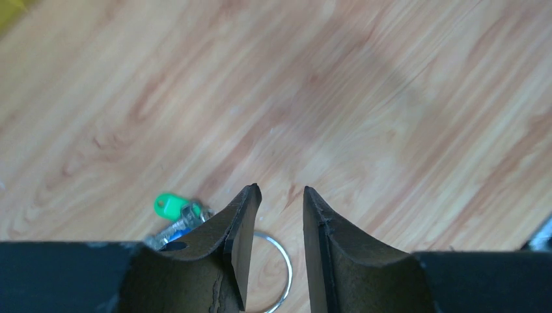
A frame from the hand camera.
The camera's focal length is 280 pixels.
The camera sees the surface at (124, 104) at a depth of 25.8 centimetres.
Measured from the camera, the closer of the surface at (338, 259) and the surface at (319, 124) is the surface at (338, 259).
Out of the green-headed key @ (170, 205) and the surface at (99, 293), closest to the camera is the surface at (99, 293).
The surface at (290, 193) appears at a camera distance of 26.5 centimetres.
